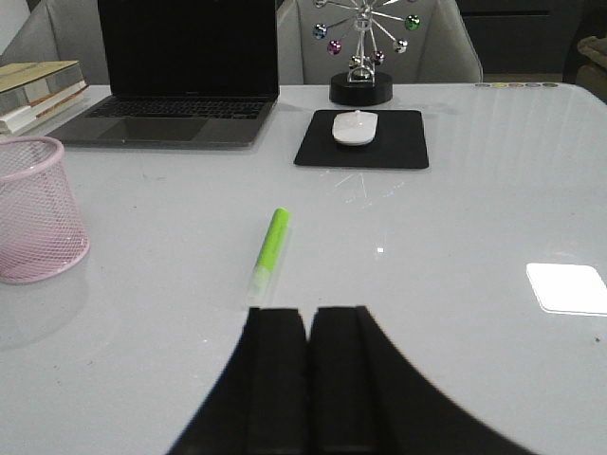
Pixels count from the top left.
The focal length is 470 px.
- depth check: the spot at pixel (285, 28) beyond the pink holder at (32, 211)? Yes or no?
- yes
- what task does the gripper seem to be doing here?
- It looks like it's about to pick up the slim green item on the table, maybe to put it somewhere else, though the goal isn't certain.
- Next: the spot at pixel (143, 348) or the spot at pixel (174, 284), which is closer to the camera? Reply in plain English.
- It looks like the spot at pixel (143, 348) is nearer.
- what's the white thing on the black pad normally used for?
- It looks like a computer mouse, used to move the cursor and click on things.
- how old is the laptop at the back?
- I can't tell the laptop's age from a photo.
